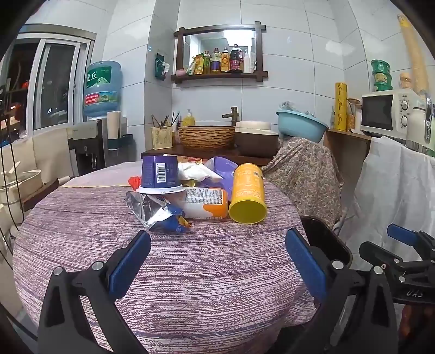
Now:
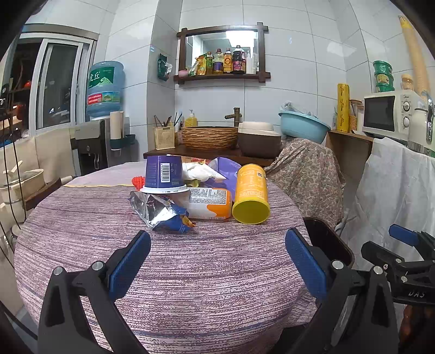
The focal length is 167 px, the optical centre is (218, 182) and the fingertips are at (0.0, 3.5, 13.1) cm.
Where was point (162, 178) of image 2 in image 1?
[158, 178]
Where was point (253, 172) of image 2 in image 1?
[250, 171]
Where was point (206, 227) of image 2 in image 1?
[203, 227]
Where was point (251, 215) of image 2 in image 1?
[248, 215]
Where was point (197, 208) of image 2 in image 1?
[194, 208]
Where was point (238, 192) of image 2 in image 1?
[235, 192]
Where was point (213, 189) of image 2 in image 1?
[209, 189]
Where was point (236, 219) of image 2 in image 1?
[233, 219]
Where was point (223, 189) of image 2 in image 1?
[220, 189]
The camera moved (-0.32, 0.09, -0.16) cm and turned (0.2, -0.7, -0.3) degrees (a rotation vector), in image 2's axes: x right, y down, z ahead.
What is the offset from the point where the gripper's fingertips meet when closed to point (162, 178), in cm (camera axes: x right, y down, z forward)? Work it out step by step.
In image 1: (158, 178)
Lens distortion: small
Corrected for the turn = (158, 178) rotated by (-0.2, 0.7, 0.3) degrees = (160, 178)
Disparity in x = 160 − 162 = -2 px, too small to triangulate
Depth ≈ 26.0 cm
Right of the camera ≈ -9.0 cm
Down from the camera ≈ -0.8 cm
Offset = (right, down, depth) − fingertips = (-9.0, -0.8, 26.0) − (0.0, 3.5, 13.1) = (-9.0, -4.3, 12.9) cm
Would closing now pinch that exact spot? no
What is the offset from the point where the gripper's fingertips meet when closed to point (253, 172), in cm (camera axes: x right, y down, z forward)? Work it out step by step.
In image 1: (250, 171)
Lens distortion: small
Corrected for the turn = (250, 171) rotated by (-0.2, 0.7, 0.3) degrees = (252, 172)
Disparity in x = 252 − 253 = -1 px, too small to triangulate
Depth ≈ 33.7 cm
Right of the camera ≈ 7.3 cm
Down from the camera ≈ -2.2 cm
Offset = (right, down, depth) − fingertips = (7.3, -2.2, 33.7) − (0.0, 3.5, 13.1) = (7.3, -5.7, 20.6) cm
Would closing now pinch that exact spot? no
